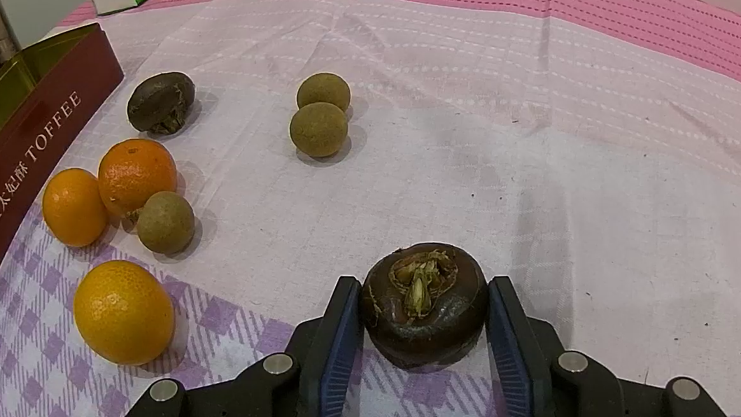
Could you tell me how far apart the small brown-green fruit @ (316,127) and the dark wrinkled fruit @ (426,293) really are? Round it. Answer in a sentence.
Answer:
A string stretched from the small brown-green fruit @ (316,127) to the dark wrinkled fruit @ (426,293) would measure 0.09 meters.
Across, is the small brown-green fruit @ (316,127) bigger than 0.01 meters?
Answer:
Yes.
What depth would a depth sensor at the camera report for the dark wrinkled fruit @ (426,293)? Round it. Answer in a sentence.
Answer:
Looking through the camera, the dark wrinkled fruit @ (426,293) is about 0.11 meters away.
